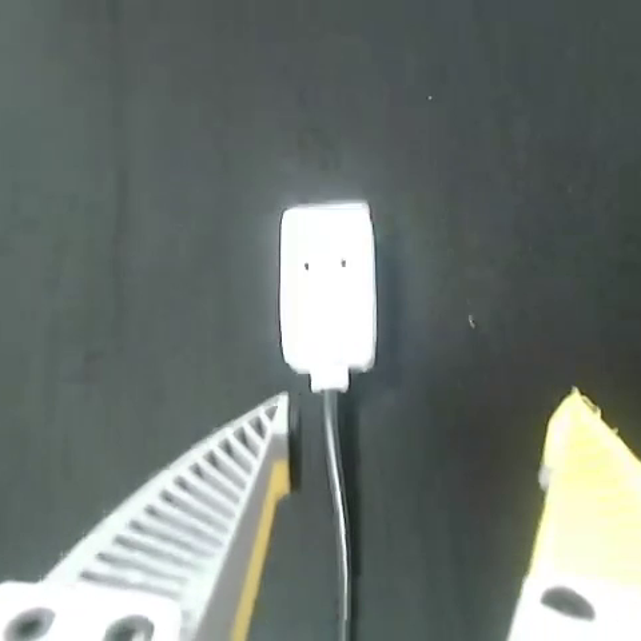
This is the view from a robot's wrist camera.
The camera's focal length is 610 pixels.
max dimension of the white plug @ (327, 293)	6.1 cm.
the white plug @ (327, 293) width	3.0 cm.
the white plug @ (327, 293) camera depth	18.7 cm.
